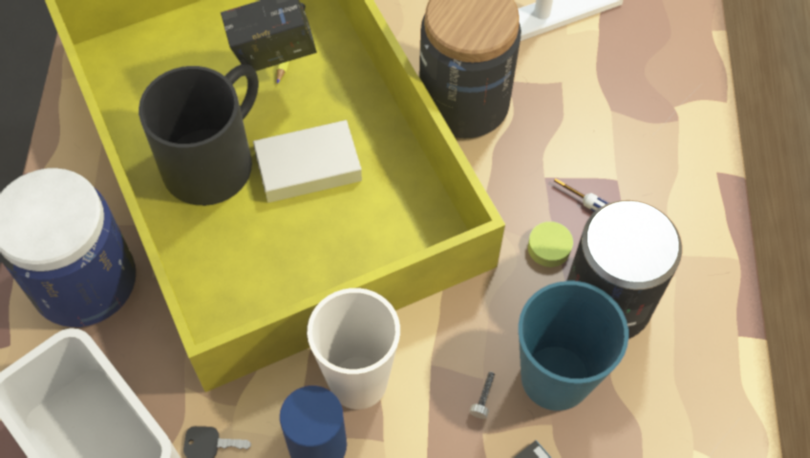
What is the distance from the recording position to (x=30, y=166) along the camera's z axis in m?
0.939

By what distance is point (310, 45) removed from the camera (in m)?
0.902

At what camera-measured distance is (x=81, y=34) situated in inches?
39.06

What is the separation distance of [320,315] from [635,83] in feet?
1.318

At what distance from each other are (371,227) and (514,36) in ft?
0.654

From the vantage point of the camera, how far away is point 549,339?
2.777 feet

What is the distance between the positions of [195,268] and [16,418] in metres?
0.184

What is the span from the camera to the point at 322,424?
0.755 m

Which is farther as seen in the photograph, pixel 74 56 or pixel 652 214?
pixel 74 56

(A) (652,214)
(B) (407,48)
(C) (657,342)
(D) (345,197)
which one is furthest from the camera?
(B) (407,48)

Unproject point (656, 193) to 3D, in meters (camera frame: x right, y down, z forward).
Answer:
(0.219, -0.031, 0.930)

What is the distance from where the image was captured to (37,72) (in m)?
1.888

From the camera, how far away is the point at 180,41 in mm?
1001

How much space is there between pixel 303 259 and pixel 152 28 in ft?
0.945

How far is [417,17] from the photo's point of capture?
3.348ft

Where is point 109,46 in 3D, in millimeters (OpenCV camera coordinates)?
(-276, -171, 998)

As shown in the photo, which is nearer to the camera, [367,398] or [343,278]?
[367,398]

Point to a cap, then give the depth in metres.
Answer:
(550, 244), 0.891 metres
